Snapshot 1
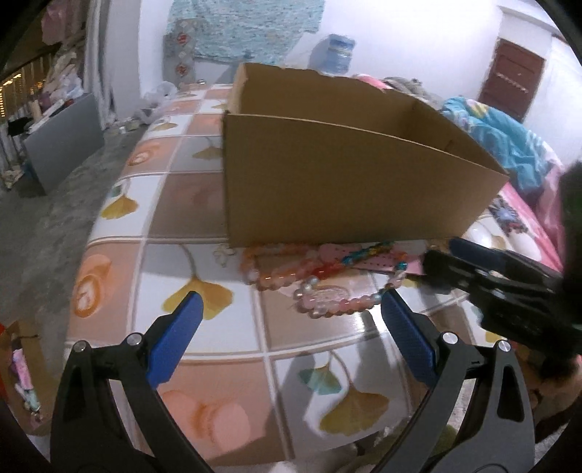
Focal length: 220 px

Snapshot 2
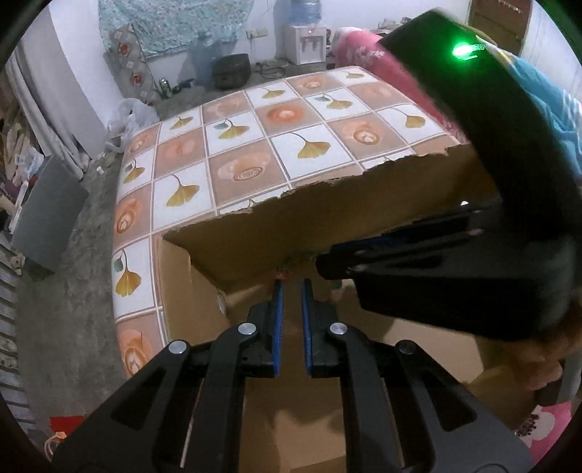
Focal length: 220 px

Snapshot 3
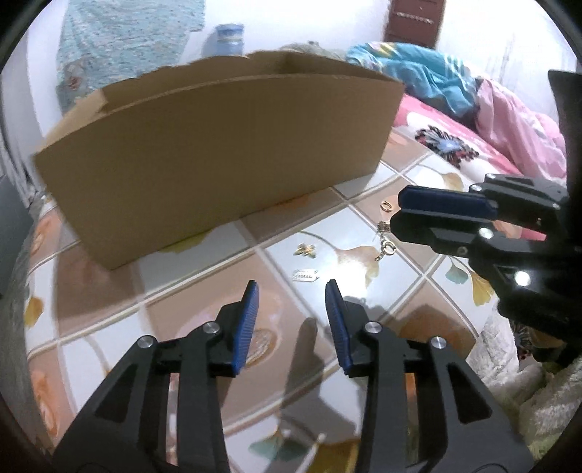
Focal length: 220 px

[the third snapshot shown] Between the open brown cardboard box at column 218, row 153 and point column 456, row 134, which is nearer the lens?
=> the open brown cardboard box at column 218, row 153
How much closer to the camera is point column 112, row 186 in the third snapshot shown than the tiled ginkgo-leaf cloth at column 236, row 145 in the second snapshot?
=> 21.8 cm
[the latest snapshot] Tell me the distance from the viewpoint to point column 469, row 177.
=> 26.9 cm
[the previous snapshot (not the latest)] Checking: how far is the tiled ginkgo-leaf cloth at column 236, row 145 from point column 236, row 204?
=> 11.3 cm
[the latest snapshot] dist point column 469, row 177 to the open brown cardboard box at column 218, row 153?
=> 36.3 cm
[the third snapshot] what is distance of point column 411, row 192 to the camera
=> 11.1 cm
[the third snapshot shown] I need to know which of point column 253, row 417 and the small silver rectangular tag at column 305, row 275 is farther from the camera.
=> the small silver rectangular tag at column 305, row 275
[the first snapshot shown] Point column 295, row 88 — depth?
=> 27.9 cm
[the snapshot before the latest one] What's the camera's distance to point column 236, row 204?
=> 26.3 cm
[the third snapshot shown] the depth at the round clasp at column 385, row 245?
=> 17.8 cm
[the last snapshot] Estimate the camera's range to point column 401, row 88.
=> 16.1 cm
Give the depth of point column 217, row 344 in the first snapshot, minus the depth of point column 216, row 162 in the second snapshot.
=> -17.2 cm
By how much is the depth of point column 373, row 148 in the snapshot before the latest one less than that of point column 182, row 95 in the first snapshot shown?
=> 13.5 cm
